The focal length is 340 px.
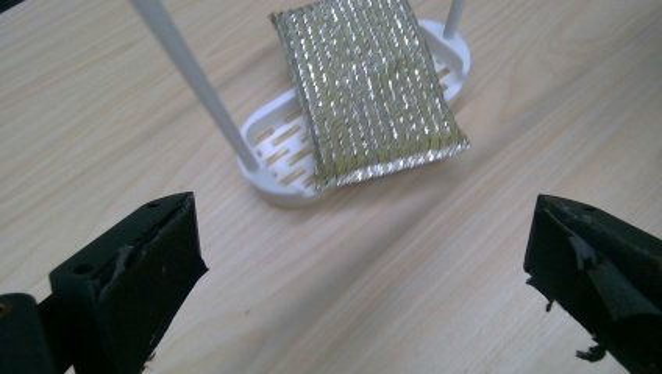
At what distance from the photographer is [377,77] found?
20.5 cm

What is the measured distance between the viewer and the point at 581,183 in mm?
210

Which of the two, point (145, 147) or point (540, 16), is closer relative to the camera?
point (145, 147)

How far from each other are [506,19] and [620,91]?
3.73 inches

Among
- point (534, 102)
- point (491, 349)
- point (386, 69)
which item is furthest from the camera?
point (534, 102)

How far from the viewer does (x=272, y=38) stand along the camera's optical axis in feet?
0.882

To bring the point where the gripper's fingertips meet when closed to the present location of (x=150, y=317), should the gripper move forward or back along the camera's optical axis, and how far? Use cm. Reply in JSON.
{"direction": "back", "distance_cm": 4.4}

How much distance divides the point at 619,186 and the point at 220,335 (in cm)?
25.7

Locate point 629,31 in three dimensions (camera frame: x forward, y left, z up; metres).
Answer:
(0.251, -0.222, 0.116)

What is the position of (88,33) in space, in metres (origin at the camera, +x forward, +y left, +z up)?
(0.283, 0.204, 0.130)

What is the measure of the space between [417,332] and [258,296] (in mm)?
93

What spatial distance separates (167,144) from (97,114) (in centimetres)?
6.5

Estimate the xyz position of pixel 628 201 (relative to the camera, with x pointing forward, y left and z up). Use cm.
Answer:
(20.5, -18.1, -0.9)

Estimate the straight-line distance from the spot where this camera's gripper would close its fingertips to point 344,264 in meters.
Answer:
0.097

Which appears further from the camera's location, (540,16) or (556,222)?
(540,16)

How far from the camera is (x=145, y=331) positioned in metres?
0.068

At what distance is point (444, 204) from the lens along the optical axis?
8.32 inches

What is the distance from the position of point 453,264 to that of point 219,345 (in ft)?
0.467

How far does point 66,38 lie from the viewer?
0.282m

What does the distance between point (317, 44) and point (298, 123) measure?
51 millimetres

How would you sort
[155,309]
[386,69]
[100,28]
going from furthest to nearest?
[100,28]
[386,69]
[155,309]

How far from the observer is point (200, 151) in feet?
0.772

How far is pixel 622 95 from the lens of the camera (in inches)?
9.12

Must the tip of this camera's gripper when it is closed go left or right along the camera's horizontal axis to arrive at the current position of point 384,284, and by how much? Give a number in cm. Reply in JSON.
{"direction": "right", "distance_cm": 2.2}

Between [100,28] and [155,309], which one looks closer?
[155,309]

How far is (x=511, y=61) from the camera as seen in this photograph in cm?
24.6

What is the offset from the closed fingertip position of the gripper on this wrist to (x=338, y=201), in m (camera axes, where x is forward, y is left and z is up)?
(0.103, 0.005, -0.002)
